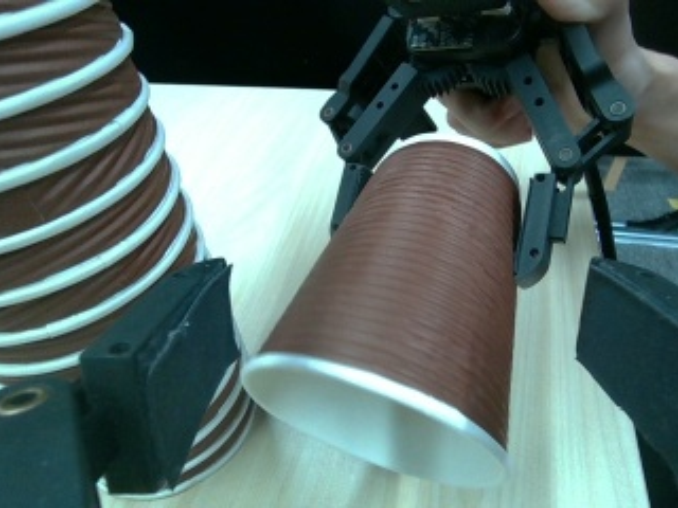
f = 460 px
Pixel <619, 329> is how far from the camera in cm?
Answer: Approx. 7.3 cm.
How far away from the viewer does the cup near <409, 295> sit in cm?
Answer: Approx. 12.4 cm.
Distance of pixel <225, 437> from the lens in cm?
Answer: Approx. 21.0 cm.
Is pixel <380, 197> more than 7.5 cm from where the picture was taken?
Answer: Yep.
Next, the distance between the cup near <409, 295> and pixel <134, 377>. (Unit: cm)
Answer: Approx. 7.6 cm.
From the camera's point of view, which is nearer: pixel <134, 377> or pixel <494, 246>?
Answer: Pixel <134, 377>.
